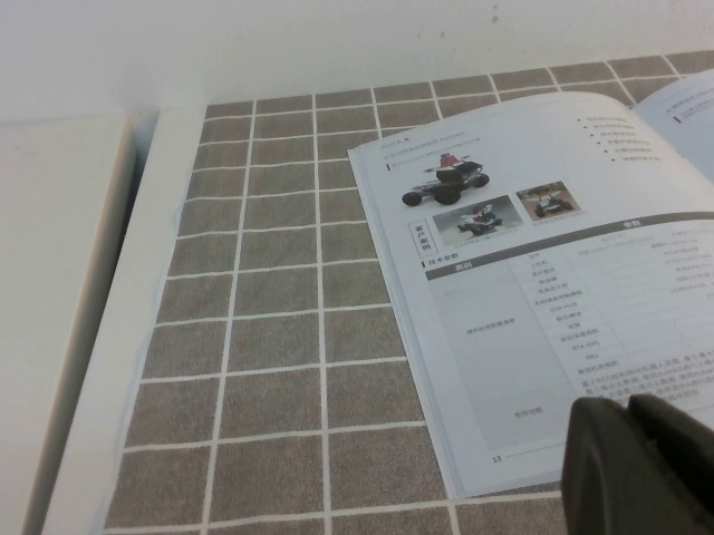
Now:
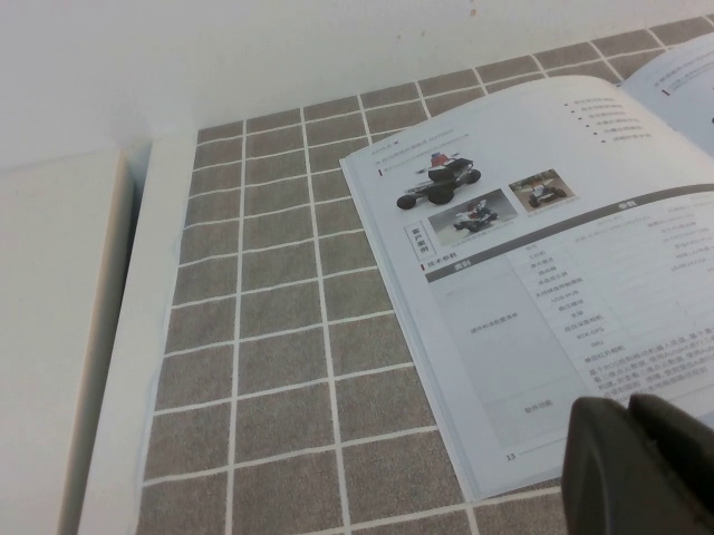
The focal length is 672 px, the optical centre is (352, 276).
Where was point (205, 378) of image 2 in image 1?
[195, 352]
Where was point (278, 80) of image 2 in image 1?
[294, 64]
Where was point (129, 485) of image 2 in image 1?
[110, 450]
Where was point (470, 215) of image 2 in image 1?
[475, 218]
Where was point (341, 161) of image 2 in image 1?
[350, 151]
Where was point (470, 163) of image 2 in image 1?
[479, 167]
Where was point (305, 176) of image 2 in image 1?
[312, 163]
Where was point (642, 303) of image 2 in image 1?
[638, 321]
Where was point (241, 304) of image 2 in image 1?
[237, 282]
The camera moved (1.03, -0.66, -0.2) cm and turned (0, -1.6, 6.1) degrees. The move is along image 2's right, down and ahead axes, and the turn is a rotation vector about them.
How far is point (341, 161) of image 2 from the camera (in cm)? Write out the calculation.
Match in image 1: (350, 151)
Lens distortion: small
Without the rotation = (350, 151) rotated by (0, 1.6, -6.1) degrees = (355, 151)
Disparity in x = 355 - 341 = 14 px
Pixels from centre = 355 - 352 = 3 px
Depth = (focal length · move right - pixels from centre · move ahead) / disparity = (672 · 1.03 - 3 · (-0.2)) / 14 = (692.16 - (-0.6)) / 14 = 692.76 / 14 = 49.5 cm
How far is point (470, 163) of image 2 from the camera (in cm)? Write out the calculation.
Match in image 1: (479, 167)
Lens distortion: small
Without the rotation = (479, 167) rotated by (0, 1.6, -6.1) degrees = (486, 152)
Disparity in x = 486 - 470 = 16 px
Pixels from centre = 486 - 352 = 134 px
Depth = (focal length · move right - pixels from centre · move ahead) / disparity = (672 · 1.03 - 134 · (-0.2)) / 16 = (692.16 - (-26.8)) / 16 = 718.96 / 16 = 44.9 cm
